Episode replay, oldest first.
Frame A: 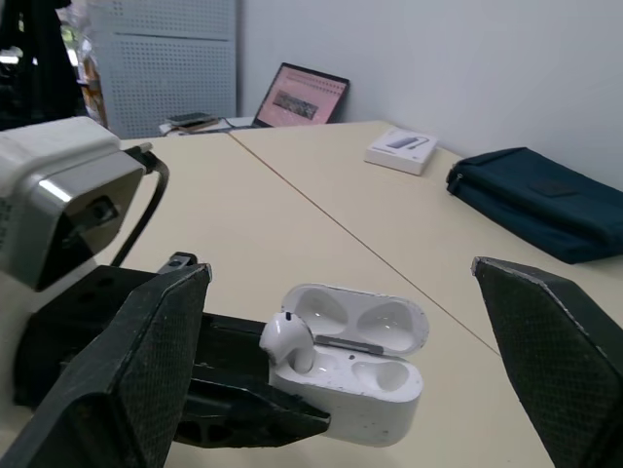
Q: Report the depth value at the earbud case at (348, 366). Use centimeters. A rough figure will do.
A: 12cm or so.
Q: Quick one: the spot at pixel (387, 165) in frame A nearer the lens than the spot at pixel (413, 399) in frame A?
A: nope
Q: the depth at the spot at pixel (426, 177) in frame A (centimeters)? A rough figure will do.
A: That's 63cm.
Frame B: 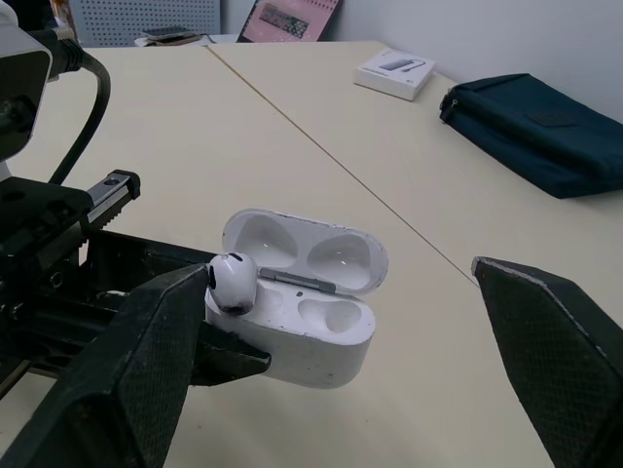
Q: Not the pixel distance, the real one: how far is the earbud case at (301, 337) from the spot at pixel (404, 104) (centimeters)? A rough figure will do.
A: Around 54cm, point to point.
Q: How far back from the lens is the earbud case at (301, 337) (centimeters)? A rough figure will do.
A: Roughly 11cm.
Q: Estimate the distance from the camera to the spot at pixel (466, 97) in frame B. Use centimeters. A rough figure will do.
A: Roughly 51cm from the viewpoint.
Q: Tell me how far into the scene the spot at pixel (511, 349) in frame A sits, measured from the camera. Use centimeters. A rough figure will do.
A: I'd say 8cm.
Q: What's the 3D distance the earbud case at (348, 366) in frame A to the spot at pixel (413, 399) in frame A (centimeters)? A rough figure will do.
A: I get 2cm.
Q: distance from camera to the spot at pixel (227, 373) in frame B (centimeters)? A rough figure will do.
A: 11cm from the camera.
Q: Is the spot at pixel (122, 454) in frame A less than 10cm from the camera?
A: yep
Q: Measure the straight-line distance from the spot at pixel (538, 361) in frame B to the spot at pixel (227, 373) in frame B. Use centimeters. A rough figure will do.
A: I'd say 8cm.
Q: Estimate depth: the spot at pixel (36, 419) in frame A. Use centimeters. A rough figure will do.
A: Roughly 5cm.
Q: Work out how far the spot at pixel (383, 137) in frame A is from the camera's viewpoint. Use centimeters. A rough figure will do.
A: Estimated at 71cm.
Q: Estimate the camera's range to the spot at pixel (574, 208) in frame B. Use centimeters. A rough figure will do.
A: The depth is 42cm.
